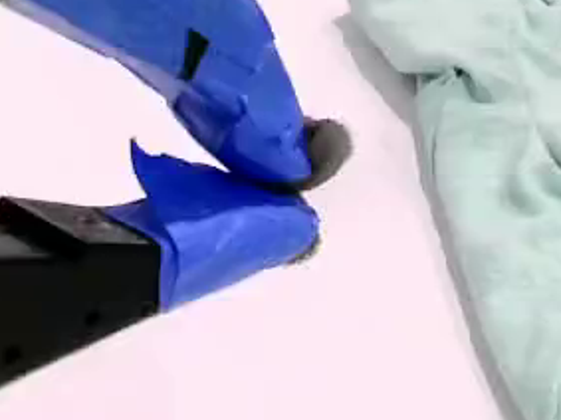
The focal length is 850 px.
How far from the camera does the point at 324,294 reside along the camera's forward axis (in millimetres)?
197

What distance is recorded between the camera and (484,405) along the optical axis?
0.524 feet

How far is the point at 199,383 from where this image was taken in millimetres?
178

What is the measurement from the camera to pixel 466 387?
0.165 m

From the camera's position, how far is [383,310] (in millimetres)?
189

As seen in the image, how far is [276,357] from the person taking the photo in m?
0.181
